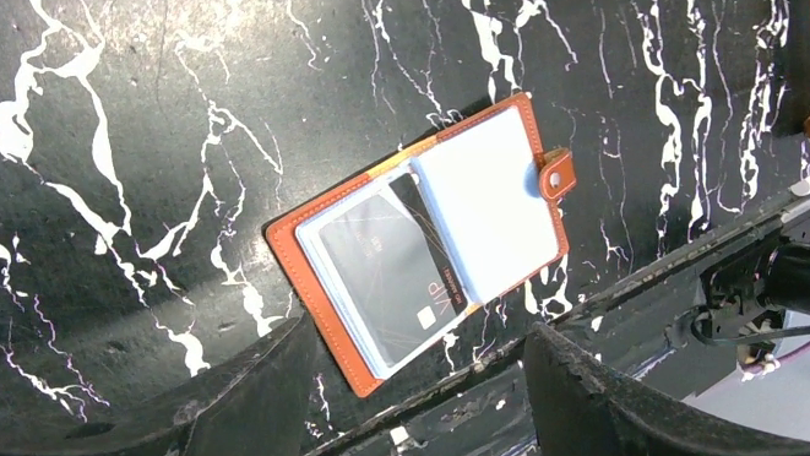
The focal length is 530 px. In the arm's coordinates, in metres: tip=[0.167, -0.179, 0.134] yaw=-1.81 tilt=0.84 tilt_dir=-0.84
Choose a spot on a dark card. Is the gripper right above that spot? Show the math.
Dark card: at (381, 240)
Spot straight below the gripper: (284, 253)
Gap right in the picture ≈ 0.047 m
Gap up in the picture ≈ 0.003 m
Picture right, in the arm's axes = (cos(yaw), sin(yaw)) = (cos(-1.81), sin(-1.81)) = (-0.237, -0.972)
Picture up, in the arm's axes = (-sin(yaw), cos(yaw)) = (0.972, -0.237)
Move = gap right * picture right + gap up * picture up = 0.047 * (-0.237, -0.972) + 0.003 * (0.972, -0.237) = (-0.008, -0.046) m
Target = tip + move = (0.167, -0.179) + (-0.008, -0.046) = (0.159, -0.225) m
Distance to move = sqrt((-0.008)^2 + (-0.046)^2) = 0.047 m
Lined up (within 0.02 m)? 0.047 >= 0.02, so no
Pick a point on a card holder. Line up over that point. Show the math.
Card holder: at (493, 183)
Spot straight below the gripper: (284, 253)
Gap right in the picture ≈ 0.113 m
Gap up in the picture ≈ 0.029 m
Picture right, in the arm's axes = (cos(yaw), sin(yaw)) = (cos(-1.81), sin(-1.81)) = (-0.237, -0.972)
Picture up, in the arm's axes = (-sin(yaw), cos(yaw)) = (0.972, -0.237)
Move = gap right * picture right + gap up * picture up = 0.113 * (-0.237, -0.972) + 0.029 * (0.972, -0.237) = (0.001, -0.117) m
Target = tip + move = (0.167, -0.179) + (0.001, -0.117) = (0.168, -0.296) m
Distance to move = sqrt(0.001^2 + (-0.117)^2) = 0.117 m
Lined up before moving (within 0.02 m)? 0.117 >= 0.02, so no
